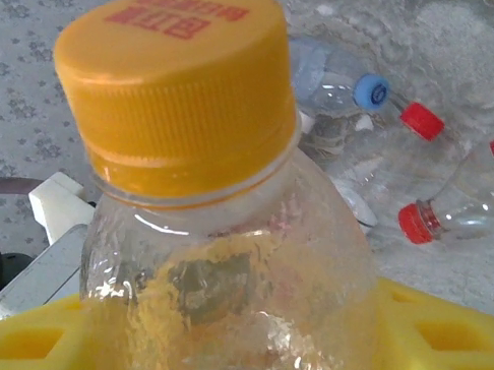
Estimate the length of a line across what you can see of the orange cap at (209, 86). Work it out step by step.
Real size: about 3.4 cm
Opposite edges: (72, 109), (288, 73)
Size in the image = sqrt((288 - 72)^2 + (109 - 73)^2) = 219 px
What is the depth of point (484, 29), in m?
0.335
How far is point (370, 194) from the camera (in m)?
0.374
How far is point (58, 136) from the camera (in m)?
0.770
